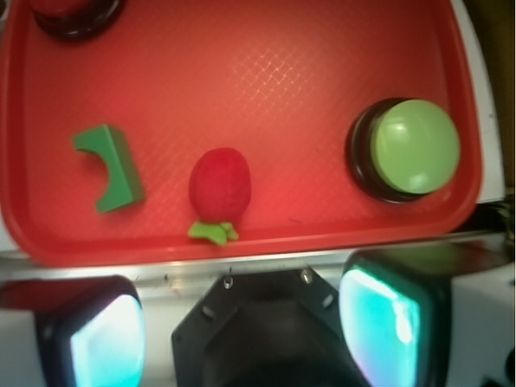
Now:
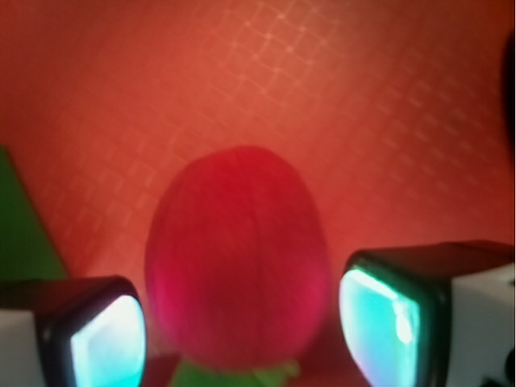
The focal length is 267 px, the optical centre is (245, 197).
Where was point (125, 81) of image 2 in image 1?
[183, 114]
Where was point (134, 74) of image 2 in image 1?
[187, 112]
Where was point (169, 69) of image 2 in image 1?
[203, 113]
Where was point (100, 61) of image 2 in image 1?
[173, 104]
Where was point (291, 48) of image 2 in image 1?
[253, 112]
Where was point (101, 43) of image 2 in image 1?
[175, 96]
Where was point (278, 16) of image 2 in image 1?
[250, 98]
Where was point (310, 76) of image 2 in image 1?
[259, 125]
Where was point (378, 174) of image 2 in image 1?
[281, 167]
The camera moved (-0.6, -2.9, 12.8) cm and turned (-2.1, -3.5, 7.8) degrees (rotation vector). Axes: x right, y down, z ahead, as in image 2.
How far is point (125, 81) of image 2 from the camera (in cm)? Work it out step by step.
Same point in image 1: (183, 114)
Lens distortion: small
Corrected for the turn = (183, 114) rotated by (2.1, 3.5, -7.8) degrees = (188, 112)
Shift in x = 188 - 125 = 63 px
Pixels from centre = 188 - 245 = -57 px
Depth = (focal length * move right - pixels from centre * move ahead) / shift = (267 * (-0.6) - (-57) * 12.8) / 63 = (-160.2 - (-729.6)) / 63 = 569.4 / 63 = 9.0 cm
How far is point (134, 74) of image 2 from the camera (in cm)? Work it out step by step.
Same point in image 1: (187, 112)
Lens distortion: small
Corrected for the turn = (187, 112) rotated by (2.1, 3.5, -7.8) degrees = (192, 110)
Shift in x = 192 - 134 = 58 px
Pixels from centre = 192 - 245 = -53 px
Depth = (focal length * move right - pixels from centre * move ahead) / shift = (267 * (-0.6) - (-53) * 12.8) / 58 = (-160.2 - (-678.4)) / 58 = 518.2 / 58 = 8.9 cm
